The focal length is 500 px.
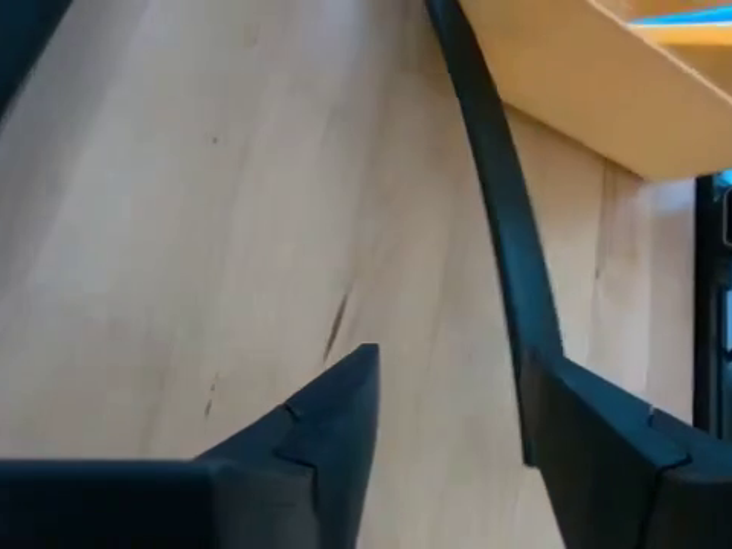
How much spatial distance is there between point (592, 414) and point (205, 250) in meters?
0.14

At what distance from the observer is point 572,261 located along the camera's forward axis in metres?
0.26

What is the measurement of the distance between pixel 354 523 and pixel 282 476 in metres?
0.04

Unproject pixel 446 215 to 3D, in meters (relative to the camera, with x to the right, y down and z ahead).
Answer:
(0.038, -0.027, 0.229)

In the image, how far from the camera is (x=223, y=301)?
0.585 ft

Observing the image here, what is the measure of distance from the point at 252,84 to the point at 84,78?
0.186 feet

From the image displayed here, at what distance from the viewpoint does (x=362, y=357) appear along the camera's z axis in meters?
0.10

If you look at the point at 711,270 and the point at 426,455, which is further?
the point at 711,270

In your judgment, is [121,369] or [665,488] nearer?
[665,488]

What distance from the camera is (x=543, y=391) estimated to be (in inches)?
3.52

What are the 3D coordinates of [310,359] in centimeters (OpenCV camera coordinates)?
(-2.1, 3.2, 18.8)

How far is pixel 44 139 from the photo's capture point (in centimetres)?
16.4

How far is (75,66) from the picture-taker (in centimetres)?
17.2

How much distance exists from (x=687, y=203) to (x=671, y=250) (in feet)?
0.15

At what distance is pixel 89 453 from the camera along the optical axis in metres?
0.15

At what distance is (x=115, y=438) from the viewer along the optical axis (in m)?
0.16

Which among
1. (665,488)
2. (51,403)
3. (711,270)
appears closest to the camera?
(665,488)

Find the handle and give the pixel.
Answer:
[499, 199]
